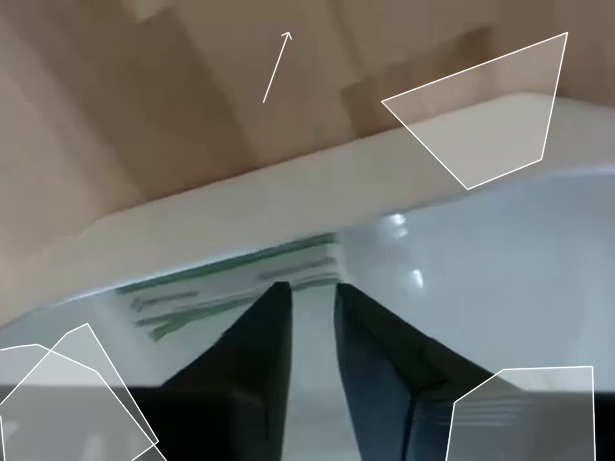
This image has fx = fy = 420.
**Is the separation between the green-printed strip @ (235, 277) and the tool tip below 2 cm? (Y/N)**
N

